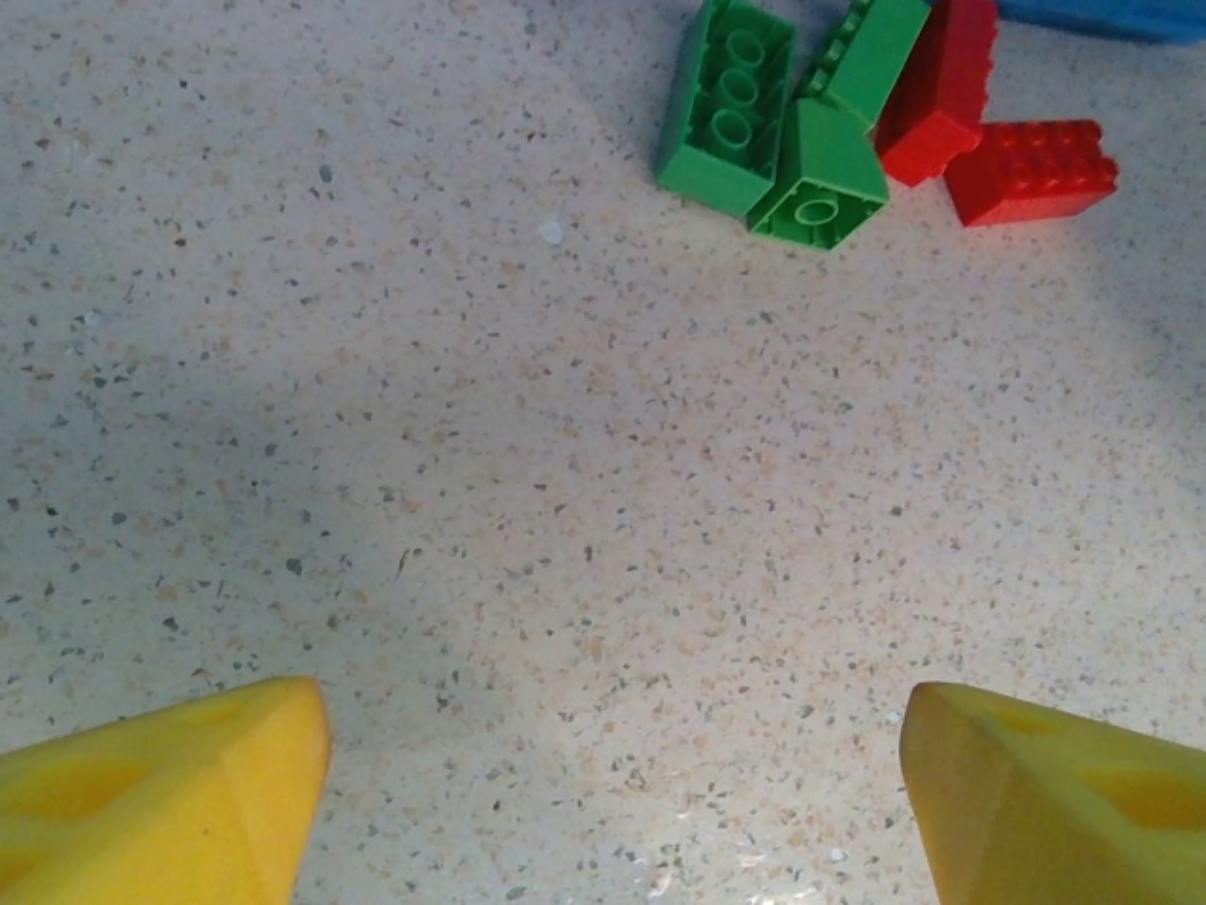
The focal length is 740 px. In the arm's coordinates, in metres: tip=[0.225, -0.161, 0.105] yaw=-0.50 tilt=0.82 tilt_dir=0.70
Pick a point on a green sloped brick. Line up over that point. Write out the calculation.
Green sloped brick: at (852, 74)
Going straight down, the gripper lands at: (474, 692)
Error right in the image ≈ 0.102 m
Error up in the image ≈ 0.185 m
Image right, in the arm's axes = (cos(yaw), sin(yaw)) = (cos(-0.50), sin(-0.50)) = (0.878, -0.479)
Image up, in the arm's axes = (-sin(yaw), cos(yaw)) = (0.479, 0.878)
Move = error right × image right + error up × image up = 0.102 × (0.878, -0.479) + 0.185 × (0.479, 0.878) = (0.178, 0.114) m
Goal = tip + move = (0.225, -0.161) + (0.178, 0.114) = (0.403, -0.047) m
Length of the move = √(0.178² + 0.114²) = 0.211 m
Lined up already (within 0.02 m)? 0.211 ≥ 0.02, so no
